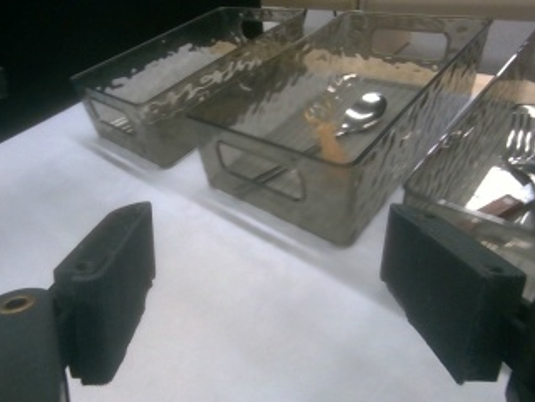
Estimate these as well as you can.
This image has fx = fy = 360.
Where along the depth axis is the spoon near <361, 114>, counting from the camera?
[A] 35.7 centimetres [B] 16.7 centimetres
A
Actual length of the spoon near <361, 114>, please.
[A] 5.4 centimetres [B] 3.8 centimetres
A
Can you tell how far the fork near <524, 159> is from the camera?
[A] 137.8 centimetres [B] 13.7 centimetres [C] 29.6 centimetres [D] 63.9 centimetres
C
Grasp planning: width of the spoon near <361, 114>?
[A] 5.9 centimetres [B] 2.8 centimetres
B
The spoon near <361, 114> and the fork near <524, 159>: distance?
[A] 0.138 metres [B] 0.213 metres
A
